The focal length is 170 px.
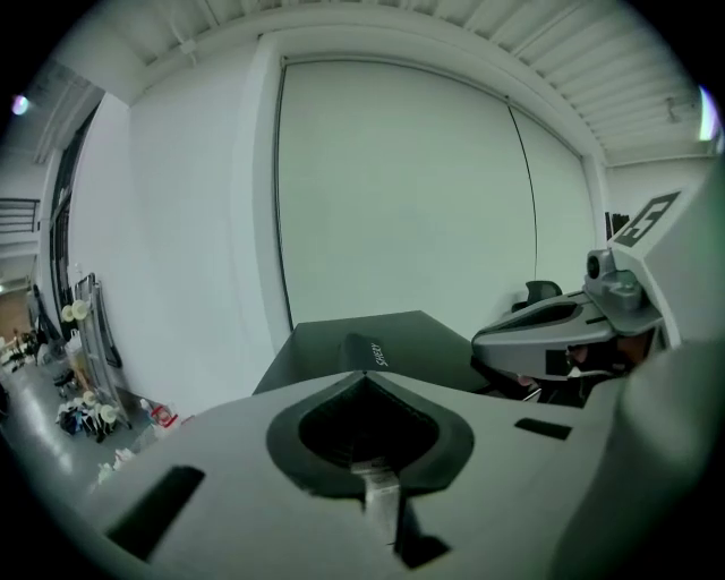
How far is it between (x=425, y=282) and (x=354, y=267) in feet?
1.29

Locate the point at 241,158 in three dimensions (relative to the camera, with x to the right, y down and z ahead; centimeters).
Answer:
(-47.7, -51.7, 48.8)

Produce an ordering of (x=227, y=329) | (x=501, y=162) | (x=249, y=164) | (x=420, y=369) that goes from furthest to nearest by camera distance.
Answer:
1. (x=501, y=162)
2. (x=227, y=329)
3. (x=249, y=164)
4. (x=420, y=369)

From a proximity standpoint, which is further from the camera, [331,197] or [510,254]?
[510,254]

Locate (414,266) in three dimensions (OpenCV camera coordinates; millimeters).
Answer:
(268, -118, 877)

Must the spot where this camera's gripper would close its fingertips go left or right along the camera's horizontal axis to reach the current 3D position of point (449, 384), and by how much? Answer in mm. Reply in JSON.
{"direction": "right", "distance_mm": 103}

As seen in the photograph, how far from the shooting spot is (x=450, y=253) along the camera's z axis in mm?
888

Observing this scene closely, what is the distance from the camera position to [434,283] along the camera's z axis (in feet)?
2.98

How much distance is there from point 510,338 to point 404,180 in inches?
36.48

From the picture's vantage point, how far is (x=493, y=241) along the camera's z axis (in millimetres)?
908

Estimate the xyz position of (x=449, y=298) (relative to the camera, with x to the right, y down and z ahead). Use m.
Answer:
(0.500, 0.055, 0.933)

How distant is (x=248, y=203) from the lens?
528 millimetres

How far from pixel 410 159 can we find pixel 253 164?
0.76 metres

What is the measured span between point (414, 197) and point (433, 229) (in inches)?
7.76

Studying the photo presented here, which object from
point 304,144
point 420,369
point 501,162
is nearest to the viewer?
point 420,369

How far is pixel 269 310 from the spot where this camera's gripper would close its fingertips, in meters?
0.65

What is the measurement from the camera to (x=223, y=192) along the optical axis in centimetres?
50.4

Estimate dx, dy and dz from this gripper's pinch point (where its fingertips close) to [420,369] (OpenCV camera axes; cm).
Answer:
(7.6, 6.5, 12.0)

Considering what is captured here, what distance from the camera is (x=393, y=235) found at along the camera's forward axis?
837 mm

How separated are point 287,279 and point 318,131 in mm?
805

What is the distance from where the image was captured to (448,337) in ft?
1.06

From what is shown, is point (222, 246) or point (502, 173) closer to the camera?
point (222, 246)

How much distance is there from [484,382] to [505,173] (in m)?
1.40

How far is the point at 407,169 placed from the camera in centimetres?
78.4

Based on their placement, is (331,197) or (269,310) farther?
(331,197)

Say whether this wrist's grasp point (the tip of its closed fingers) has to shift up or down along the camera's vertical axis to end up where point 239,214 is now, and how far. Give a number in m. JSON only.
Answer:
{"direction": "up", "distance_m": 0.334}

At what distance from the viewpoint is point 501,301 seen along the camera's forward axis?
0.99 metres
